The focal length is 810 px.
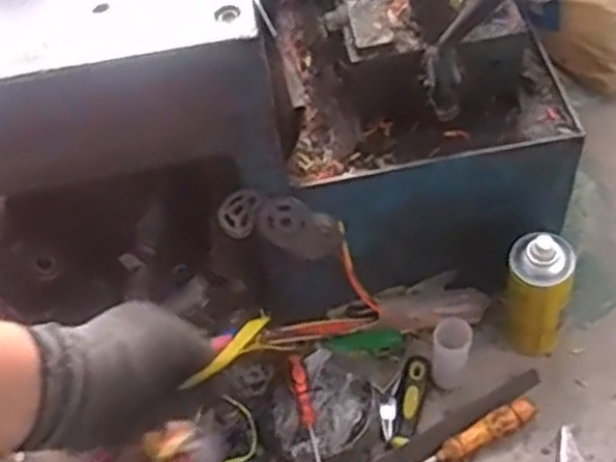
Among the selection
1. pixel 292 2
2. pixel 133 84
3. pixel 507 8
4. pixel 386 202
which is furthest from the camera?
pixel 292 2

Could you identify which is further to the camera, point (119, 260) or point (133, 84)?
point (119, 260)

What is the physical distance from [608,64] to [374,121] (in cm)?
45.0

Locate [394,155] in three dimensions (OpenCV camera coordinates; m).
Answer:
(0.083, -0.071, 0.766)

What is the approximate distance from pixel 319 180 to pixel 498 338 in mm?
313

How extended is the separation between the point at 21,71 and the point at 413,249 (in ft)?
1.441

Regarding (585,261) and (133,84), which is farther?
(585,261)

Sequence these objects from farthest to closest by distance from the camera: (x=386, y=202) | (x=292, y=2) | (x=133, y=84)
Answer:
1. (x=292, y=2)
2. (x=386, y=202)
3. (x=133, y=84)

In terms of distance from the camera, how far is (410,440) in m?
0.841

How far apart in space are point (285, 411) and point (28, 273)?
0.324 metres

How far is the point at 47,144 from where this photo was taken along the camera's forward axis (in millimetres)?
671

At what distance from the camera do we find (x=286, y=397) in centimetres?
84.8

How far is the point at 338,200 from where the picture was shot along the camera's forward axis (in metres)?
0.770

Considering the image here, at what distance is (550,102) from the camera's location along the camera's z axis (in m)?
0.787

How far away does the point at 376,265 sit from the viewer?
0.883 metres

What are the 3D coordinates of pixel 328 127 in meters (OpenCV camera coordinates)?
(0.021, -0.100, 0.786)

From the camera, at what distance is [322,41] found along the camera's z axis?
2.734 feet

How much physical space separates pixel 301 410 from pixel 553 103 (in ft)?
1.309

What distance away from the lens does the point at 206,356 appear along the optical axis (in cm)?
53.7

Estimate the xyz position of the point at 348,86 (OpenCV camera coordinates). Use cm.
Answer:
(3.9, -13.8, 77.7)

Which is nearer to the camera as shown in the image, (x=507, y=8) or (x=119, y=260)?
(x=507, y=8)

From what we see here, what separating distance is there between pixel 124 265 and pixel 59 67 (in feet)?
1.049

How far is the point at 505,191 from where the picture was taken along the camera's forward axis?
810 mm
